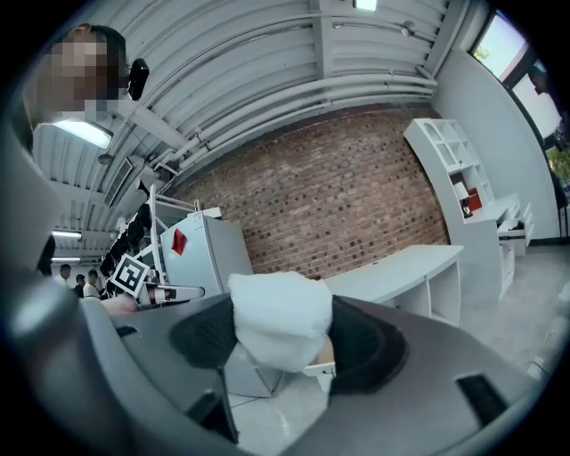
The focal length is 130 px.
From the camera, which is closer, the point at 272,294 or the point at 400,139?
the point at 272,294

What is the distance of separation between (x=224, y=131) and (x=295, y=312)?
1862 mm

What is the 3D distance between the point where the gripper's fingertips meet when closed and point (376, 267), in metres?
1.166

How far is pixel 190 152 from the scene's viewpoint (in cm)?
139.9

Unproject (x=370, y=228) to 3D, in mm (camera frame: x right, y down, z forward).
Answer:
(792, -6, 1164)

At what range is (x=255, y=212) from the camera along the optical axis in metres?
1.385

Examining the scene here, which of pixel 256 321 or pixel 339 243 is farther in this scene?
pixel 339 243

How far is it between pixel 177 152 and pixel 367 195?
2155mm

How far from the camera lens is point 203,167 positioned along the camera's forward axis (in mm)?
1610

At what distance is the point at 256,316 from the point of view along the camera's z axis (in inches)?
2.79

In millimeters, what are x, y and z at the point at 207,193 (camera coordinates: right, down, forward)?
(-1009, -451, 1538)

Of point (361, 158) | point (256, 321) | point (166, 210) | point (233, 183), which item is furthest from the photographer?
point (233, 183)

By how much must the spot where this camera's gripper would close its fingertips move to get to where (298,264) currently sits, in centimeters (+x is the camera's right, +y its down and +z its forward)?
(11.8, 28.2, 114.8)

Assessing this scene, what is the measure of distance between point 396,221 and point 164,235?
2.091m

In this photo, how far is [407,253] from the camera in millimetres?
935

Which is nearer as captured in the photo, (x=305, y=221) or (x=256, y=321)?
(x=256, y=321)

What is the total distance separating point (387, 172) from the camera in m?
1.172

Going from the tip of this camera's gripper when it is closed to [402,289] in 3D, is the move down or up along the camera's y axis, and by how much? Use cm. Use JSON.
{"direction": "down", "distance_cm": 26.4}

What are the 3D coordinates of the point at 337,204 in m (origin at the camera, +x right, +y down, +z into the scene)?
(0.492, -0.238, 1.240)

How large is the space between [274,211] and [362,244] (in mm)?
909

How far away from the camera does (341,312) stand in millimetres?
71

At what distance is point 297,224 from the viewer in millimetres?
1290

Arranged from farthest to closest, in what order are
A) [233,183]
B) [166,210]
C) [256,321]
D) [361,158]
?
[233,183] → [361,158] → [166,210] → [256,321]

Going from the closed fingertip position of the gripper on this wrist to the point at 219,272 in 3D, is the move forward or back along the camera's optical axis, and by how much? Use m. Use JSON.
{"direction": "forward", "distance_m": 0.697}

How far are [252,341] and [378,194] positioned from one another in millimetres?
1506

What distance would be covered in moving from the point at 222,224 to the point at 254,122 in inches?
45.99

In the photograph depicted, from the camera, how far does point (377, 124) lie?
4.052 ft
